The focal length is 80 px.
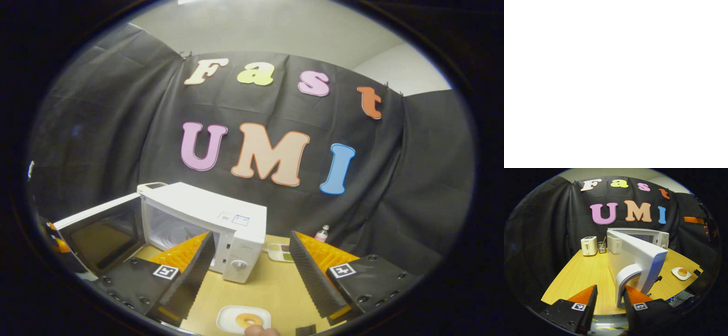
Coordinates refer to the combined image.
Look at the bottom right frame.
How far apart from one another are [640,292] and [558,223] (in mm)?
845

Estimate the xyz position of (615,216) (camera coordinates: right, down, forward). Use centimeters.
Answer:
(-0.2, -42.8, 72.0)

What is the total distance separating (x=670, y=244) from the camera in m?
0.94

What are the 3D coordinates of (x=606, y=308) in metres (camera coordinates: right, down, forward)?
(-0.025, 0.212, 0.176)

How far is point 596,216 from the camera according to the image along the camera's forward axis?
709 mm

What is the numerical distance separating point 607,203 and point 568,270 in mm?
812

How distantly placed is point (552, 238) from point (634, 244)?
0.70m

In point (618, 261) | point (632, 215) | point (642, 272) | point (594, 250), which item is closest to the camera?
point (642, 272)

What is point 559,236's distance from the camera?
572mm

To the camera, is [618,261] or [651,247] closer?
[651,247]

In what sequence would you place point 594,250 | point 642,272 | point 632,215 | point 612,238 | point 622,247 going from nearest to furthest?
point 642,272 < point 622,247 < point 612,238 < point 594,250 < point 632,215

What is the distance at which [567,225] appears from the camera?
0.65 m

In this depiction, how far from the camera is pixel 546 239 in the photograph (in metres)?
0.40

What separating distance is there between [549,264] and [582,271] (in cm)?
34.9

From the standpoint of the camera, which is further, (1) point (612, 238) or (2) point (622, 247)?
(1) point (612, 238)

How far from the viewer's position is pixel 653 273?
10.0 centimetres

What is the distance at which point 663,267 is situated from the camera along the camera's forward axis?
1.388 ft

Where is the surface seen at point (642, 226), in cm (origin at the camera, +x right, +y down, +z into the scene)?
(32.0, -34.1, 78.8)

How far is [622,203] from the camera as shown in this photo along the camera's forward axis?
2.153ft

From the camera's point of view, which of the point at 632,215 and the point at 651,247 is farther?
the point at 632,215

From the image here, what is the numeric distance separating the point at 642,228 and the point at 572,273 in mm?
845

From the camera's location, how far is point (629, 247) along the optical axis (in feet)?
0.48

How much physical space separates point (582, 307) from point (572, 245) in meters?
0.83
